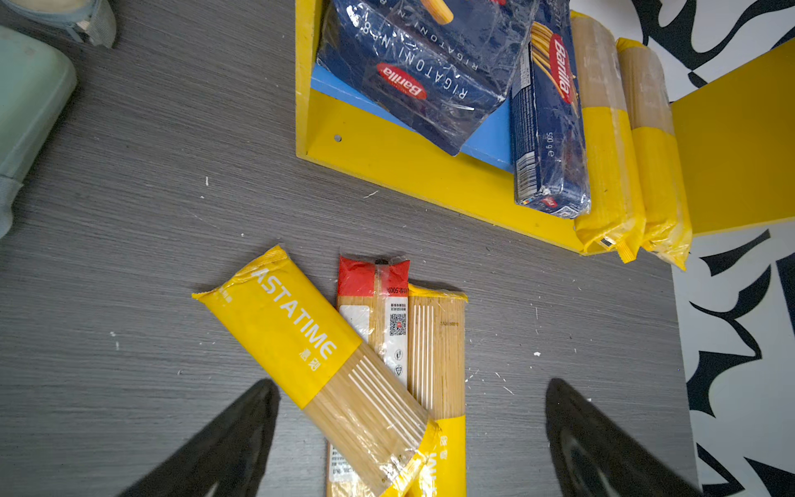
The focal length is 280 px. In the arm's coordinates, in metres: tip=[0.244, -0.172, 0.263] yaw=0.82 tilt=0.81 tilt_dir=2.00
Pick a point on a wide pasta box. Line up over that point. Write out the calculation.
Wide pasta box: pixel (421, 73)
Where the gripper would land: (326, 345)
Gap right in the image: about 0.029 m
Gap up in the image: about 0.177 m
Image right, in the arm's axes = (cos(yaw), sin(yaw)) = (cos(0.82), sin(0.82)) = (0.682, 0.731)
Image up, in the arm's axes = (-sin(yaw), cos(yaw)) = (-0.731, 0.682)
Move = gap right * image right + gap up * image up = 0.029 * (0.682, 0.731) + 0.177 * (-0.731, 0.682) = (-0.110, 0.142) m
Target = tip + move = (0.244, -0.172) + (-0.110, 0.142) = (0.134, -0.030) m
Length of the move = sqrt((-0.110)^2 + 0.142^2) = 0.180 m
Already lined up (within 0.02 m)? 0.180 >= 0.02, so no
